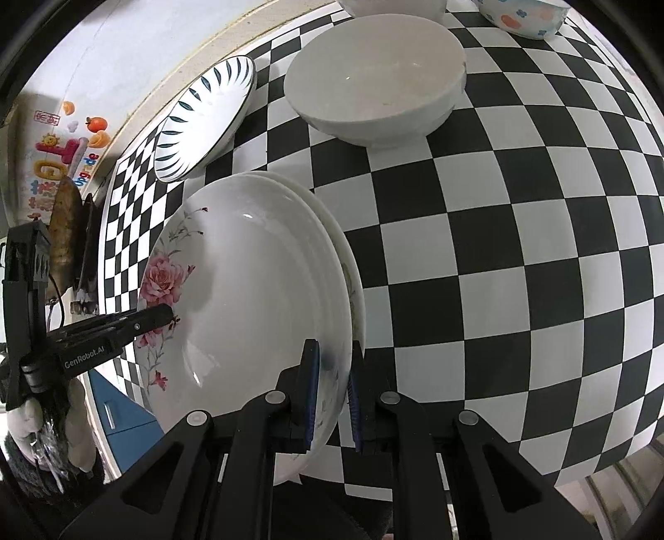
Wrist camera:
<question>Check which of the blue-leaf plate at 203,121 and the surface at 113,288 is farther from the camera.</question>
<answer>The surface at 113,288.</answer>
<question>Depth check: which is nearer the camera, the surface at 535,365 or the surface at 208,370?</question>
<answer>The surface at 535,365.</answer>
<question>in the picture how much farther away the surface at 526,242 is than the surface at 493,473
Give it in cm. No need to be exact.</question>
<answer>8 cm.</answer>
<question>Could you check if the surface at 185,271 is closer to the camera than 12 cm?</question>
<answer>No.</answer>
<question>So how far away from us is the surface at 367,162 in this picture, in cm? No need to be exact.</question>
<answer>17 cm.</answer>
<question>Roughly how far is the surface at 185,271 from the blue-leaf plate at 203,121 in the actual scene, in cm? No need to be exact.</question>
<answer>23 cm.</answer>
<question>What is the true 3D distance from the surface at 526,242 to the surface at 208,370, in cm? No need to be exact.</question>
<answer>25 cm.</answer>
